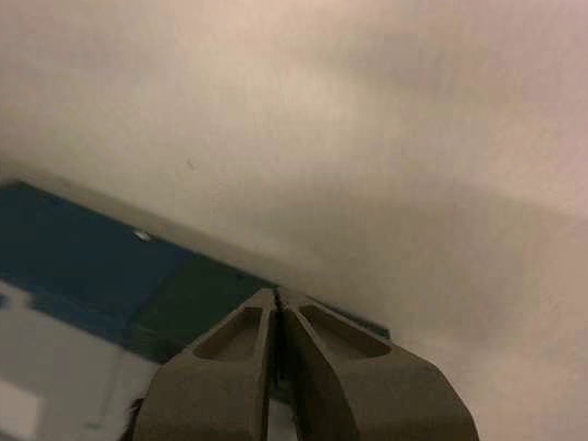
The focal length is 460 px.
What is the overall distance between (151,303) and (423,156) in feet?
0.423

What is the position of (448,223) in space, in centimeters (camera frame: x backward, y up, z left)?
(-21.3, -0.1, -6.8)

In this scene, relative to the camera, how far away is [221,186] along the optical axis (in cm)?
21.9

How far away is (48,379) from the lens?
15.6 centimetres

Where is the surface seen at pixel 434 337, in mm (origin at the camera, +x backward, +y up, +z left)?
(-228, -56, -66)

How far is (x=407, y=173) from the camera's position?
209 mm

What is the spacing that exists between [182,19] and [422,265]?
6.12 inches

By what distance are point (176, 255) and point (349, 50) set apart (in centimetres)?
11.7

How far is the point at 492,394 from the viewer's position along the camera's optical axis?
0.233 m

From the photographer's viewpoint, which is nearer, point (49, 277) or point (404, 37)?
point (49, 277)

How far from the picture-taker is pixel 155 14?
202mm

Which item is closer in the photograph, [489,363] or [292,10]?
[292,10]

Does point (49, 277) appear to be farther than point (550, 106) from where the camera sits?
No

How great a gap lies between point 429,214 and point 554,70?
0.242ft

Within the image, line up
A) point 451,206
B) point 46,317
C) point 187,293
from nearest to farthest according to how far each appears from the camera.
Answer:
point 46,317, point 187,293, point 451,206

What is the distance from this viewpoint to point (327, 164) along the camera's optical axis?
0.693ft

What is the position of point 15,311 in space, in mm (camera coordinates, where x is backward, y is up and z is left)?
(-150, -31, 96)

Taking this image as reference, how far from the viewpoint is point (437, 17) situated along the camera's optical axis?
7.55 inches

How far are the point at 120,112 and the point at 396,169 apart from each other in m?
0.131

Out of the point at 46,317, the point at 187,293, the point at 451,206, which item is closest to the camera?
the point at 46,317

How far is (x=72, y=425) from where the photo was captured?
0.525 feet

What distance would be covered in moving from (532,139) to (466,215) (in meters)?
0.040

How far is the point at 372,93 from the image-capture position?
202 millimetres
